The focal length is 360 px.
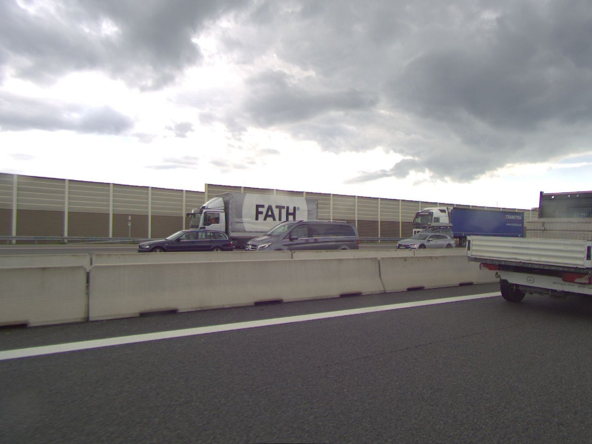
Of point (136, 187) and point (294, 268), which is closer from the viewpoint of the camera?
point (294, 268)

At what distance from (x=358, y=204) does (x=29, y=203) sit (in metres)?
36.1

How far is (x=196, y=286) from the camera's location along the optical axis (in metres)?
6.33

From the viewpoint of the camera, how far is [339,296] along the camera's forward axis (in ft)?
25.3

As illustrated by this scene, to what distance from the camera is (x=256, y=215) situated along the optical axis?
22.1m

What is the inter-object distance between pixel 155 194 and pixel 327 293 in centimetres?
3737

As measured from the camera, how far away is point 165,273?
240 inches

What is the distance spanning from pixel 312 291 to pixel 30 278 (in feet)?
15.8

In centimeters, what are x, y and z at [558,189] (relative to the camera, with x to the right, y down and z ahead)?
(487, -58, 686)

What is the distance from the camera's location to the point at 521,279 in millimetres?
5009

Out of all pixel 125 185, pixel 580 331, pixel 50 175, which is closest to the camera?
pixel 580 331

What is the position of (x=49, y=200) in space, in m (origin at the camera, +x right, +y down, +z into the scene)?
(-23.38, -1.96, 34.19)

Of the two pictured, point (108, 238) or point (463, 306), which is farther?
point (108, 238)

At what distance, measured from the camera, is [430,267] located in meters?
6.20

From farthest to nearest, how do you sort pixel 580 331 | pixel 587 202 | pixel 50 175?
pixel 50 175
pixel 587 202
pixel 580 331

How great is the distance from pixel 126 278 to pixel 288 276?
9.79ft

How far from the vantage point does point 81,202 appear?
118 feet

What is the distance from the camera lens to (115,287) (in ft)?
18.6

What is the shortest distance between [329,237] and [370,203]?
1377 inches

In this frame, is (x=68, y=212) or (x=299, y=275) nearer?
(x=299, y=275)

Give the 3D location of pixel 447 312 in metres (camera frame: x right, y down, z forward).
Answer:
(2.62, 1.51, 6.36)

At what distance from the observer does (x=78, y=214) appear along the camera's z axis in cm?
3561

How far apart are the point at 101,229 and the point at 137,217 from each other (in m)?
3.82
